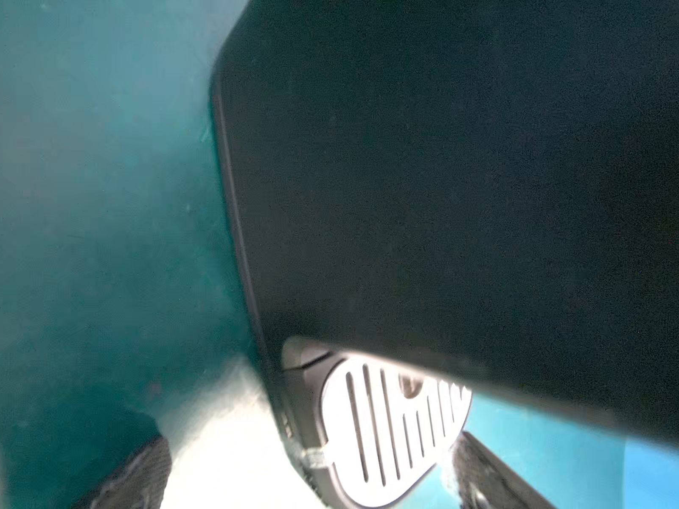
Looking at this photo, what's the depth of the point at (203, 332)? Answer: About 9.9 cm.
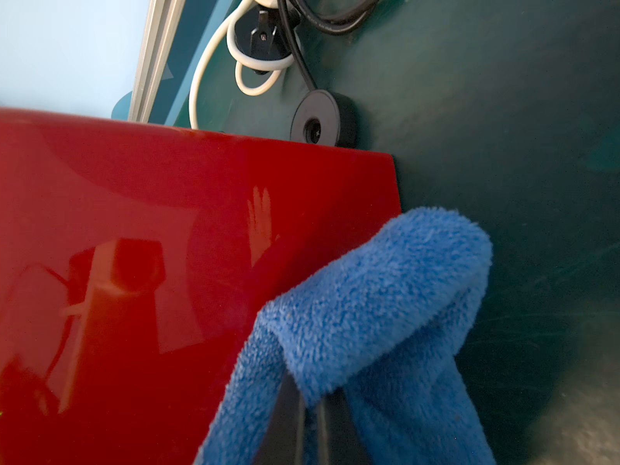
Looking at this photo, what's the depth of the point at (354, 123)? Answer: About 18.1 cm.
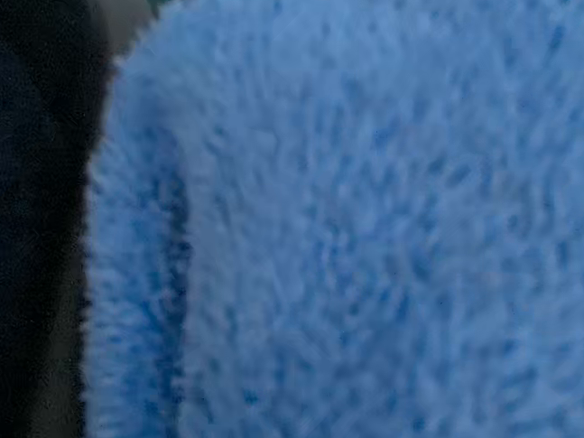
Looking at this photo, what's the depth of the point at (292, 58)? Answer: About 6.4 cm.
